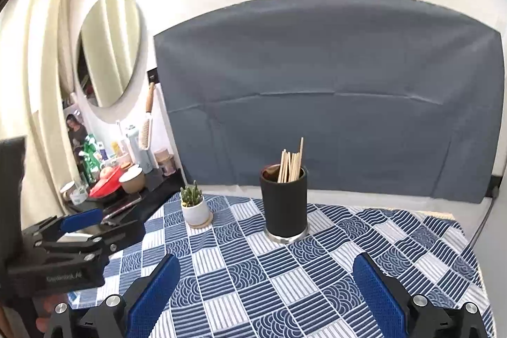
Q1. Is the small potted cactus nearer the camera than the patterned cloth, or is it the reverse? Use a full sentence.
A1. Between the patterned cloth and the small potted cactus, the nearer to the camera turns out to be the patterned cloth.

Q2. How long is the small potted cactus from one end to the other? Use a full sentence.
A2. Lengthwise, the small potted cactus comes in at around 12.2 cm.

